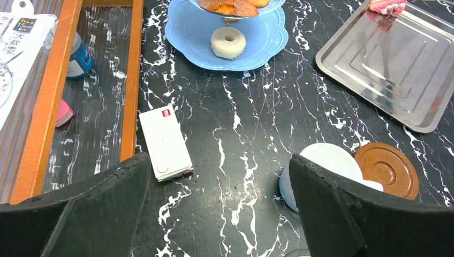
**If you measured from the camera, would the small white box or the white donut be closer?**
the small white box

**What width must the gripper clear to close on the white donut? No need to be exact.**
0.07 m

